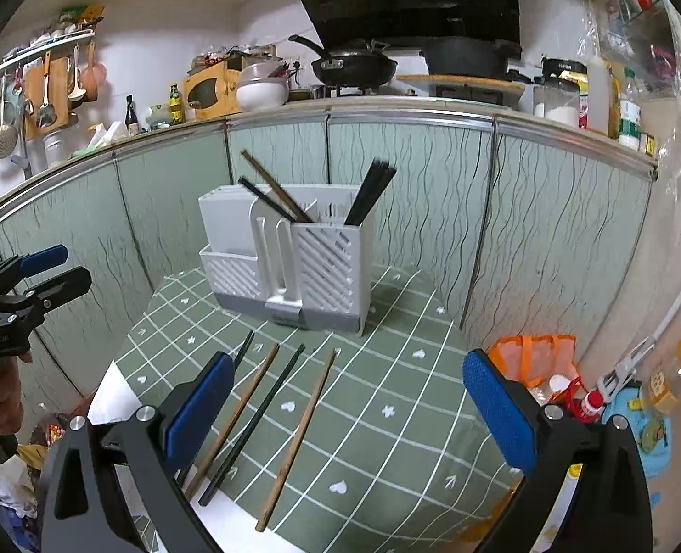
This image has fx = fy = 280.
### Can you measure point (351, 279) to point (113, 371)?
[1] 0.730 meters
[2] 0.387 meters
[2]

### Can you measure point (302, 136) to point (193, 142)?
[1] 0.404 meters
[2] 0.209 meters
[1]

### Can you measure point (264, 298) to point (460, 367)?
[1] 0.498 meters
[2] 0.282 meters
[2]

